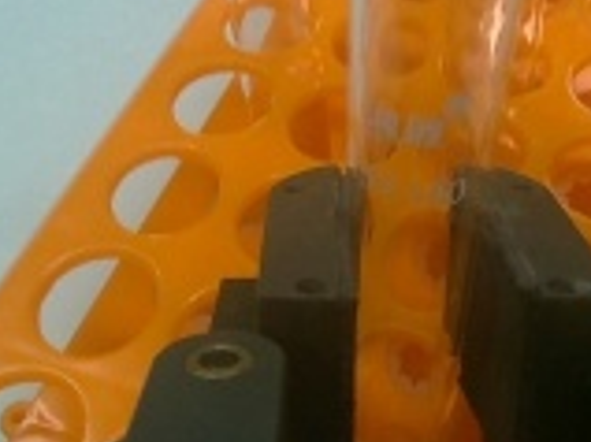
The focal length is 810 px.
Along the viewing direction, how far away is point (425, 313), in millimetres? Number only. 91
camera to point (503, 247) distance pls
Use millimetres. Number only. 81
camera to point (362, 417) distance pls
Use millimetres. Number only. 92
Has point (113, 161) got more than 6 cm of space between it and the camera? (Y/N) Y
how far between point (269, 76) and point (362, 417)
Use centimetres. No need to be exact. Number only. 8
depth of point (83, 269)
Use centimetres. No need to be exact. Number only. 13
